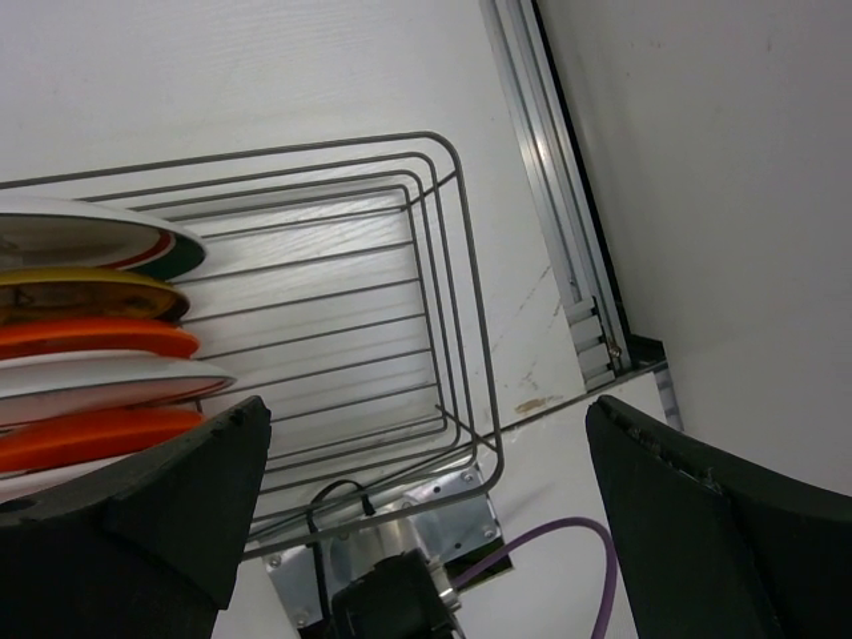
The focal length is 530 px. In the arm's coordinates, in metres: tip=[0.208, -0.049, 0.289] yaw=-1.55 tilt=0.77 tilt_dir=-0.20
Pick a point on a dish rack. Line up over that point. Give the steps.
Dish rack: pixel (336, 293)
Where the gripper would land: (353, 318)
Offset right in the image ≈ -0.014 m
Offset up in the image ≈ 0.021 m
Image right, in the arm's axes = (cos(yaw), sin(yaw)) = (cos(-1.55), sin(-1.55)) = (0.021, -1.000)
Image up, in the arm's axes = (-sin(yaw), cos(yaw)) = (1.000, 0.021)
Move = offset right * image right + offset up * image up = -0.014 * (0.021, -1.000) + 0.021 * (1.000, 0.021) = (0.021, 0.014) m
Target = tip + move = (0.208, -0.049) + (0.021, 0.014) = (0.229, -0.035) m
Distance to move = sqrt(0.021^2 + 0.014^2) = 0.025 m
Lined up before moving (within 0.02 m)? 0.025 >= 0.02, so no
